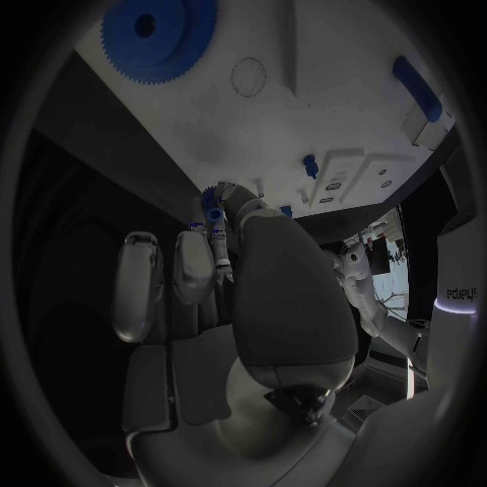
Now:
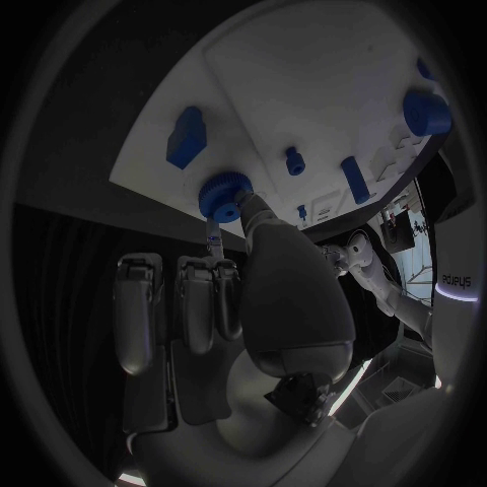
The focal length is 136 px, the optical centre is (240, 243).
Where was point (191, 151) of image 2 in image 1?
moved
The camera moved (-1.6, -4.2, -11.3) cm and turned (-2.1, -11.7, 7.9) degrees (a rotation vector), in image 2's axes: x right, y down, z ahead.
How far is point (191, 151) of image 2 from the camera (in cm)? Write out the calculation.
Same point in image 1: it moved, so can't triangulate
Estimated depth: about 6.2 cm
